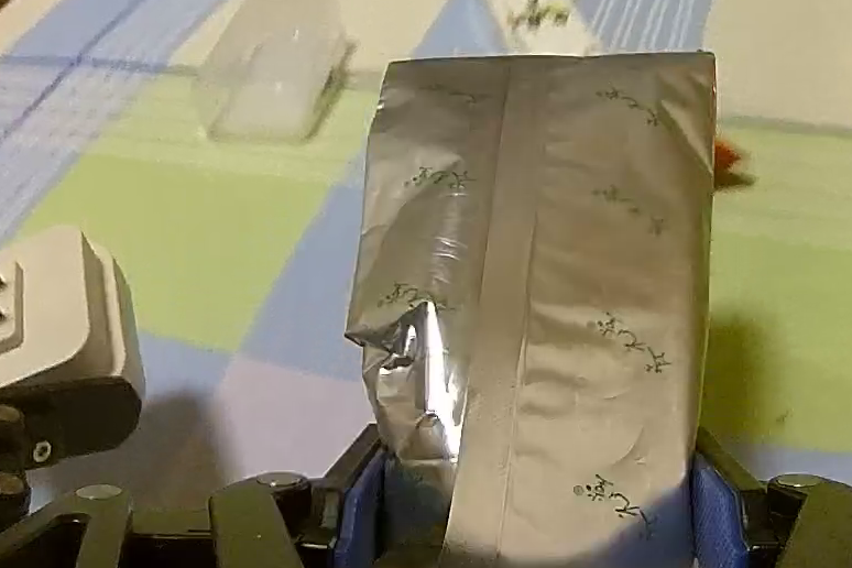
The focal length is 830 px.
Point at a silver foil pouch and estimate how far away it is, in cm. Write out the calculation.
Pixel: (539, 276)
Opposite edges: (361, 355), (701, 365)
Apparent size = √((701 - 361)² + (365 - 355)²) = 340 px
Real size ≈ 5.5 cm
Distance = focal length · real size / apparent size = 830 · 5.5 / 340 = 13.4 cm
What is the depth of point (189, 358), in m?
0.272
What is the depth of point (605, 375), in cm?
12.8
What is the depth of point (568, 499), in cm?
11.8
